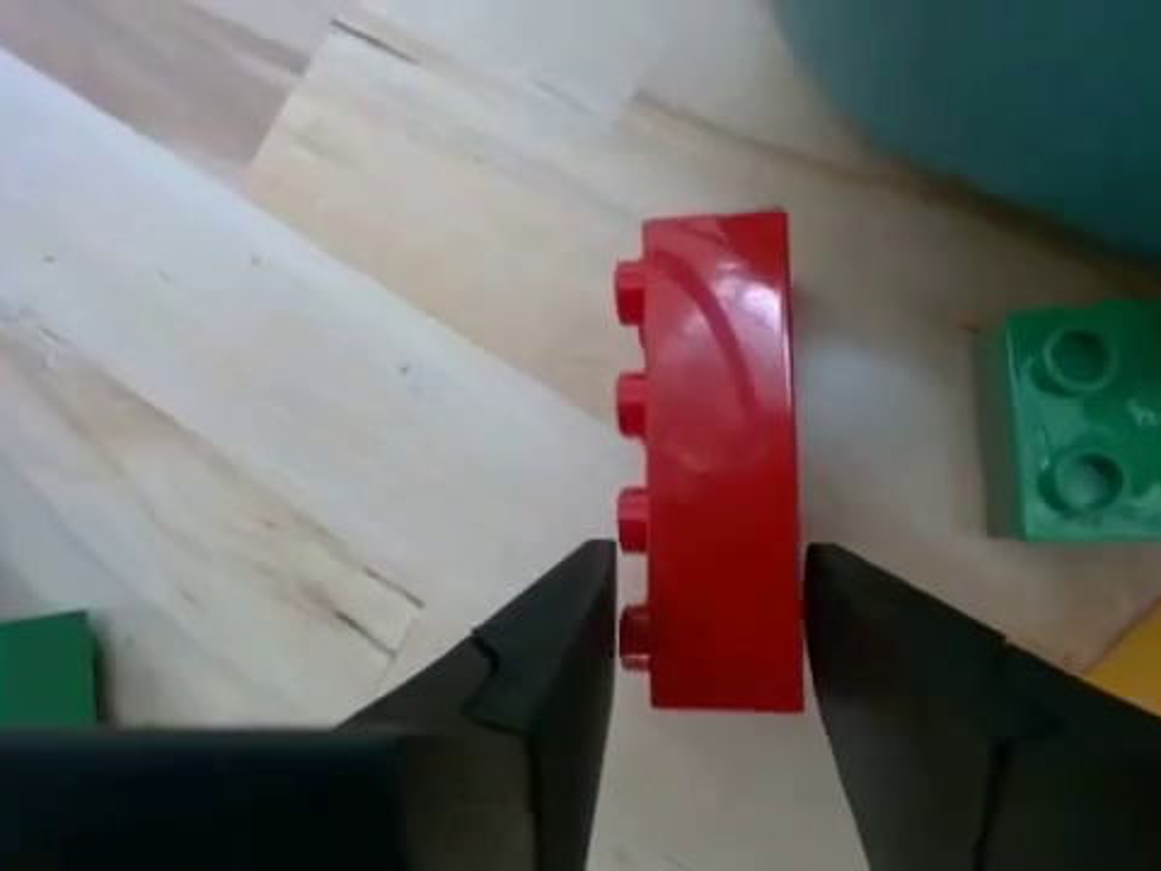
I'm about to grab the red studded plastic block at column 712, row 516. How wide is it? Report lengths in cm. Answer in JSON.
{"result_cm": 1.8}
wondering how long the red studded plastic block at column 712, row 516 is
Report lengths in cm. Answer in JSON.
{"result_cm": 6.3}
